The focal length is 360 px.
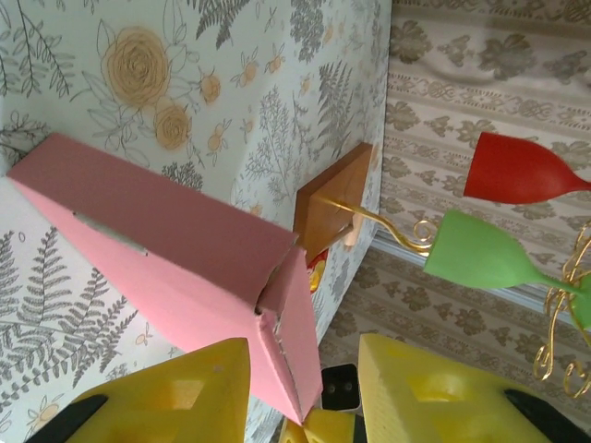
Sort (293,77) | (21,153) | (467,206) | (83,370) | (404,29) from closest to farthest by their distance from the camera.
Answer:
(21,153)
(83,370)
(293,77)
(404,29)
(467,206)

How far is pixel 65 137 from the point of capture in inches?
6.27

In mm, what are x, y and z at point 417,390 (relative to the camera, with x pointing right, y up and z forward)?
(24, -34, 72)

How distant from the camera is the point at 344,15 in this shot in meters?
0.372

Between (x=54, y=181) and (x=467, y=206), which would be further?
(x=467, y=206)

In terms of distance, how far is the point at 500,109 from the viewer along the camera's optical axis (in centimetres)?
53.8

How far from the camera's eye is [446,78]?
0.543m

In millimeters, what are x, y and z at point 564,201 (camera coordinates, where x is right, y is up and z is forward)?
(452, 35, 605)

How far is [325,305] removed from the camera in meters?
0.749

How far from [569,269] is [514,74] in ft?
0.887

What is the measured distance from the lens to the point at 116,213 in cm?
13.4

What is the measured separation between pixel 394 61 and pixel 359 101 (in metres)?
0.123

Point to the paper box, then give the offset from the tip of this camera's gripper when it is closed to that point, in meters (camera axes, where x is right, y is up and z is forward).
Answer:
[166,240], offset (-0.048, 0.028, 0.031)

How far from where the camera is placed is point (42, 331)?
0.193 metres

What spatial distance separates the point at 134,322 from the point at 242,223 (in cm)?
17.9

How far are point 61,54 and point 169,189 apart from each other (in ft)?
0.270

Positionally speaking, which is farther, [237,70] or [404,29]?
[404,29]

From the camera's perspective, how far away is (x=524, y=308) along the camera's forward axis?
33.61 inches
